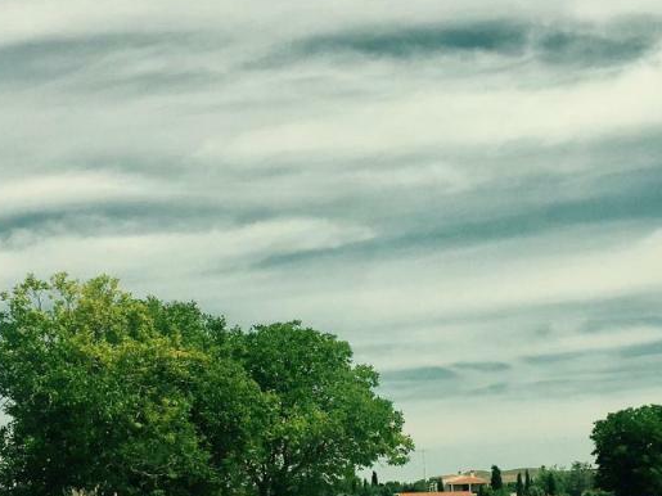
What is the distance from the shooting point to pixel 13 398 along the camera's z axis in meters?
61.0

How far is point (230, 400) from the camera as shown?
66.2 metres

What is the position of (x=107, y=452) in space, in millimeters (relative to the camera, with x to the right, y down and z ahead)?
(-11776, 10840, 57457)

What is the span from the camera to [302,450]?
253 ft

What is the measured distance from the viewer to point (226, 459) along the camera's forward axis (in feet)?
213

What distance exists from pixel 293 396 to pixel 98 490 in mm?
22226

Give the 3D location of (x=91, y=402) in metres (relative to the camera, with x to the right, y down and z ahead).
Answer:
(-12.33, 8.05, 56.61)

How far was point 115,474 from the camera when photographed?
58529 millimetres

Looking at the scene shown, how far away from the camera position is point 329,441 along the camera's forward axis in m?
77.9

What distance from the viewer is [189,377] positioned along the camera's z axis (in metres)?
64.2

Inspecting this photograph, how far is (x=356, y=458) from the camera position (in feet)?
258

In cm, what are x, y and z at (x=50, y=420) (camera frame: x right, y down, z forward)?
(-1500, 932, 5869)

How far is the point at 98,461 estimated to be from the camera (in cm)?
5761

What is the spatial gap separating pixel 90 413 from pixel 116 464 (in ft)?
11.1

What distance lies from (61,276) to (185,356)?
8.74 metres

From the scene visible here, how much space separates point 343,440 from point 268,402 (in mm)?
8435

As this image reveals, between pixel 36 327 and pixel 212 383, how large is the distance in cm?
1075
